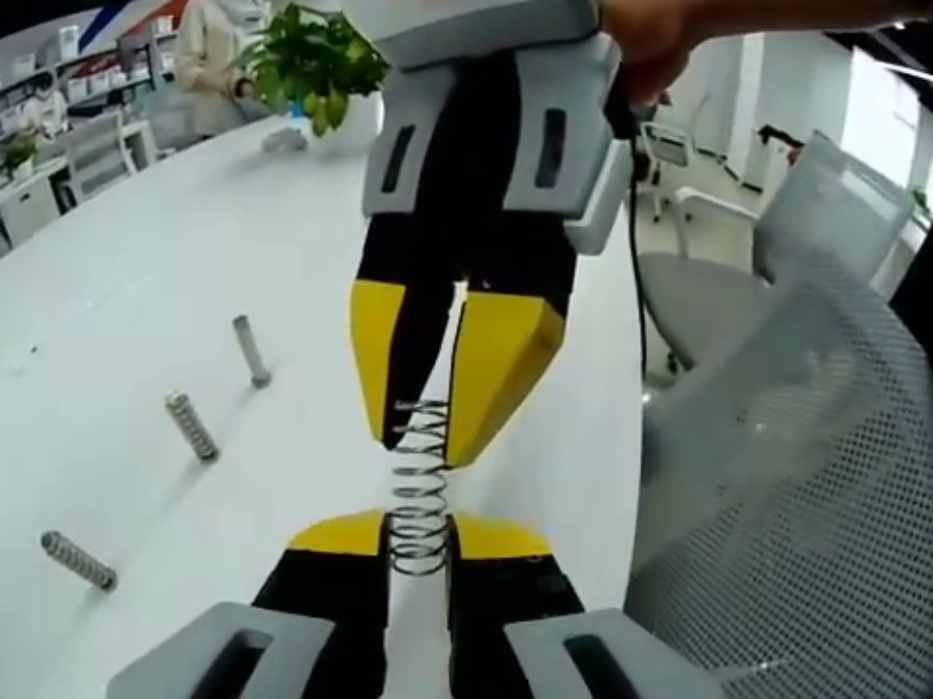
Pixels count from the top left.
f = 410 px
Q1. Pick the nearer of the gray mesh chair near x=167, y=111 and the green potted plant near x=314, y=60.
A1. The green potted plant.

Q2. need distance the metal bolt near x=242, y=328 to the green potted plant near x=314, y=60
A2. roughly 23.1 inches

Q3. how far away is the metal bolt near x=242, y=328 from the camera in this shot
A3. 10.0 inches.

